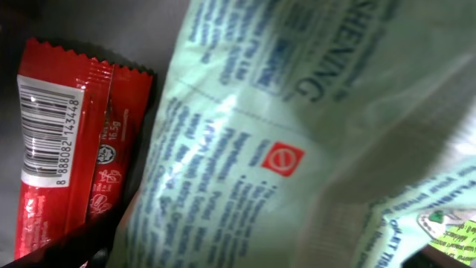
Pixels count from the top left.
Would moving the green packet near (270,109) leftward in the camera view bring it horizontally closer to the red packet near (63,78)? -> yes
Of the red packet near (63,78) and the green packet near (270,109), how many sit further right in the photo than the green packet near (270,109): none or one? -> none
